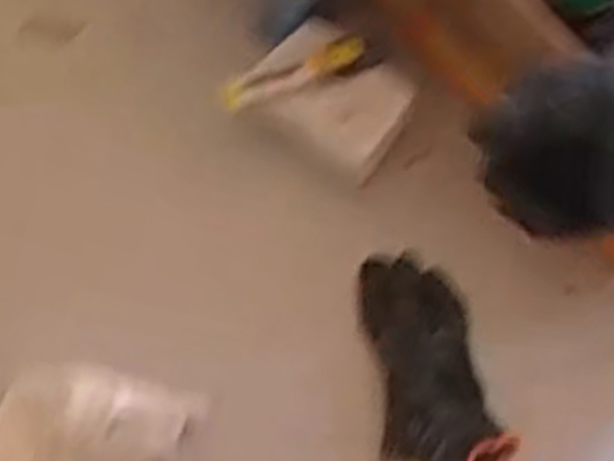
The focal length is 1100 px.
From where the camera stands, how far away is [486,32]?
0.76 m

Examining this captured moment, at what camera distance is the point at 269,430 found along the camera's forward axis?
82.7cm

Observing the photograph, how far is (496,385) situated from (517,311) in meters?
0.06

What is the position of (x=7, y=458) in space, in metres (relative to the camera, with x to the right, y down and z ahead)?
(-0.208, 0.158, 0.754)

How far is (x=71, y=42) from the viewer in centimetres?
88.4

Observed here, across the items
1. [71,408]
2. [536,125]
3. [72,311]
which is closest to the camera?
[536,125]

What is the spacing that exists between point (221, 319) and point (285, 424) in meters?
0.09

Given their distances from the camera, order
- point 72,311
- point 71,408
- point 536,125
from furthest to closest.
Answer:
point 72,311
point 71,408
point 536,125

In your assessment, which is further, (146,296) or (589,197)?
(146,296)

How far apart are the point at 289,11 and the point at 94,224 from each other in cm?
21.7

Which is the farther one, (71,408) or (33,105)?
(33,105)

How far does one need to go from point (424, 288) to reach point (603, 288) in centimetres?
13.6

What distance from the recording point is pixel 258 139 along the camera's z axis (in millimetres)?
831

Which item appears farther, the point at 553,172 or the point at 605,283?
the point at 605,283

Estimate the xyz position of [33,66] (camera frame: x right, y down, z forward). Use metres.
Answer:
(-0.219, -0.131, 0.894)

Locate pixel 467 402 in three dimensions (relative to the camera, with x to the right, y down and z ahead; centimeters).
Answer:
(11.3, 12.1, 76.6)

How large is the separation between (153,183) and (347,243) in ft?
0.50

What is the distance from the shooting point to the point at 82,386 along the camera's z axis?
0.75 m

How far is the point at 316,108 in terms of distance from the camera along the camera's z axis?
0.83 m

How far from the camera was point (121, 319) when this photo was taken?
2.725ft

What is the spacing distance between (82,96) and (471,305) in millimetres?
341

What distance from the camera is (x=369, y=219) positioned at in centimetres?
83.0

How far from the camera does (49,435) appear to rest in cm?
74.8
